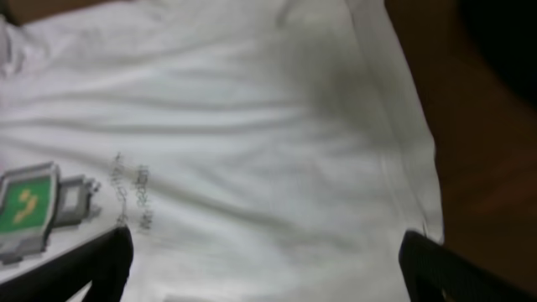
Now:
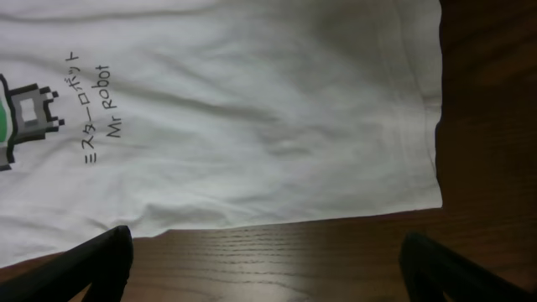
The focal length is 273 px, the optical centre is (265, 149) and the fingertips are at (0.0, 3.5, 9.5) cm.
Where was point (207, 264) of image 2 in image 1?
out of view
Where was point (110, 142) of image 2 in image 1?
[140, 232]
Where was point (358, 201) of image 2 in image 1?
out of view
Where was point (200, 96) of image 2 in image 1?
[226, 200]
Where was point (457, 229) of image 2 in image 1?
out of view
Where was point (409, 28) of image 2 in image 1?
[409, 159]
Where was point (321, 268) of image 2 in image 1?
out of view
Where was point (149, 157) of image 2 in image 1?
[174, 251]
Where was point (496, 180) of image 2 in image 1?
out of view
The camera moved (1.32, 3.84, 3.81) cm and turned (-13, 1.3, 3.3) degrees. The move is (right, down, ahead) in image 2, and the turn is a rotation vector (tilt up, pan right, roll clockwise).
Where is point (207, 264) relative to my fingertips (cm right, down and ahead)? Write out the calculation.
Match in image 1: out of view, so can't triangulate
Estimated depth ≈ 26.5 cm
Right of the camera = (x - centre x) × depth / focal length = (207 - 265) × 26.5 / 273 = -5.6 cm
Down from the camera = (y - centre y) × depth / focal length = (264 - 149) × 26.5 / 273 = 11.2 cm
Offset = (right, down, depth) - fingertips = (-5.6, 11.2, 26.5) - (0.0, 3.5, 9.5) = (-5.6, 7.7, 17.0) cm
Between the fingers? no
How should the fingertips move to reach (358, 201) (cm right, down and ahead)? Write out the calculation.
Match in image 1: out of view, so can't triangulate
Estimated depth ≈ 24.1 cm
Right of the camera = (x - centre x) × depth / focal length = (358 - 265) × 24.1 / 273 = 8.2 cm
Down from the camera = (y - centre y) × depth / focal length = (201 - 149) × 24.1 / 273 = 4.6 cm
Offset = (right, down, depth) - fingertips = (8.2, 4.6, 24.1) - (0.0, 3.5, 9.5) = (8.2, 1.1, 14.6) cm
Between the fingers? no
